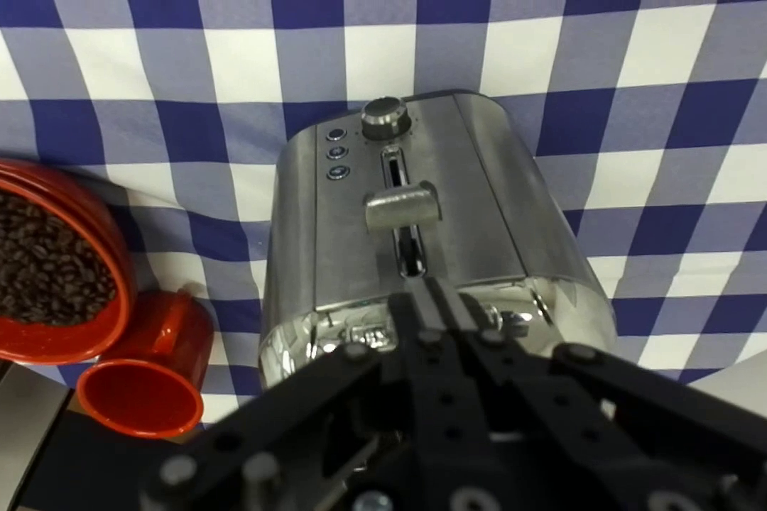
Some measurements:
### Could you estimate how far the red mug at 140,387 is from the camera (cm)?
It's roughly 41.8 cm from the lens.

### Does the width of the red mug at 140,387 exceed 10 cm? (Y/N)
N.

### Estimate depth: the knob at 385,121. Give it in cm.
I'd estimate 26.6 cm.

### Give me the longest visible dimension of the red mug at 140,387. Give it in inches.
About 4.5 in.

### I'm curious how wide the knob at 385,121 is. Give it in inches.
About 0.9 in.

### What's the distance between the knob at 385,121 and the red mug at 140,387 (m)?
Looks like 0.294 m.

